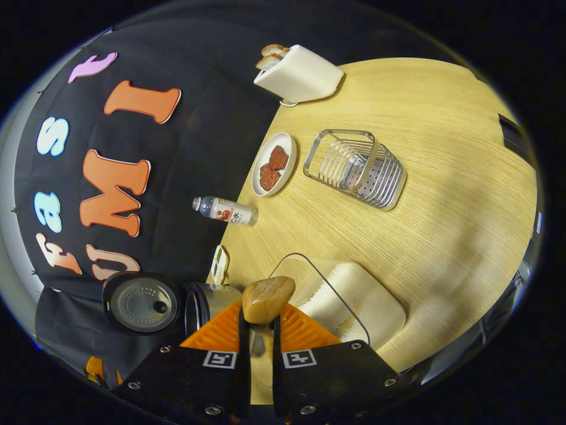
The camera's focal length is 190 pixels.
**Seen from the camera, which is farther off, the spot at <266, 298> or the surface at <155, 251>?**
Of the two, the spot at <266, 298> and the surface at <155, 251>, the farther is the surface at <155, 251>.

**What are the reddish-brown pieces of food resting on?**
A white oval dish

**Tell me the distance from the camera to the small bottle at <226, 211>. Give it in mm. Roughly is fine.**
The z-distance from the camera to the small bottle at <226, 211> is 491 mm.

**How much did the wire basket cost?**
Can't tell from the photo

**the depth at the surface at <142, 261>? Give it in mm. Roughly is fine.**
In this image, the depth of the surface at <142, 261> is roughly 688 mm.

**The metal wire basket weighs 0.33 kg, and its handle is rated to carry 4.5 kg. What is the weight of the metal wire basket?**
The metal wire basket weighs 0.33 kg.

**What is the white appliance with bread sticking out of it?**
A toaster

